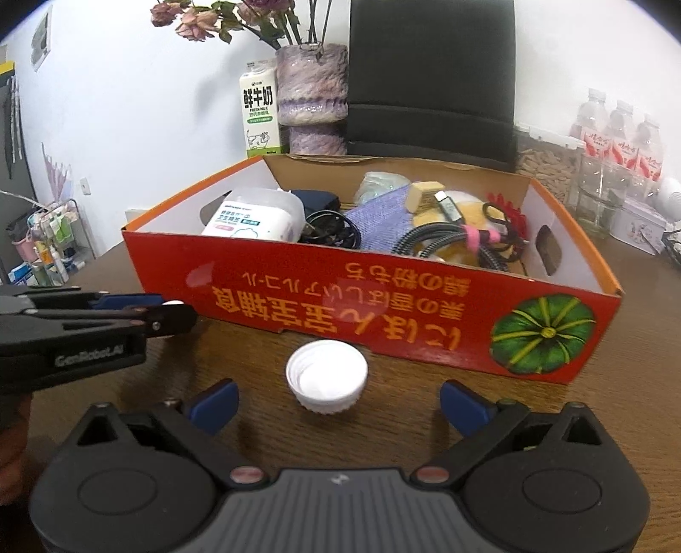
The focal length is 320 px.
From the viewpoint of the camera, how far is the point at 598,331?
12.7cm

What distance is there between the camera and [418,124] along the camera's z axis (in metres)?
0.407

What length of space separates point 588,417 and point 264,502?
9.0 cm

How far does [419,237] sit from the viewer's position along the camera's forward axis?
0.663ft

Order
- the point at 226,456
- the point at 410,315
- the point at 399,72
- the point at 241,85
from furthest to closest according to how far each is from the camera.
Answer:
1. the point at 241,85
2. the point at 399,72
3. the point at 410,315
4. the point at 226,456

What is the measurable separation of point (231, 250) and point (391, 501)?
0.153m

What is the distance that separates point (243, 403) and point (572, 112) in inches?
24.73

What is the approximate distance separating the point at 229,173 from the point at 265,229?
0.497ft

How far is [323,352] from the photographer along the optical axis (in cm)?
16.6

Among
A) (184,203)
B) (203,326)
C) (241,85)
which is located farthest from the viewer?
(241,85)

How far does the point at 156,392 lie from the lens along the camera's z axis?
0.551ft

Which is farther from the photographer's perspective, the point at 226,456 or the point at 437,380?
the point at 437,380

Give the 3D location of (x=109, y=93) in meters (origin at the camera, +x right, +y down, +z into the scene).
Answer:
(-0.822, -0.757, 0.691)

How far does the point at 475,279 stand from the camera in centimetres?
13.5

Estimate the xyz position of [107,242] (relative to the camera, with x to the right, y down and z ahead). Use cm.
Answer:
(-115.7, -31.8, 122.7)

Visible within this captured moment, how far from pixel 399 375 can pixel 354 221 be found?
0.174 metres

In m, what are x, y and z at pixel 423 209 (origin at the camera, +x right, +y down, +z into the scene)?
(0.062, -0.074, 0.227)

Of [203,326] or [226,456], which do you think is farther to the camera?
[203,326]

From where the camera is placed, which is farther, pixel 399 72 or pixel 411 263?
pixel 399 72

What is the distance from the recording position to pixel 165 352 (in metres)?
0.195

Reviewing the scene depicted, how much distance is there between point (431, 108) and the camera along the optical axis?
15.15 inches

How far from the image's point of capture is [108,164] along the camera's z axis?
901 millimetres

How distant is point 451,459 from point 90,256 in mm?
1932
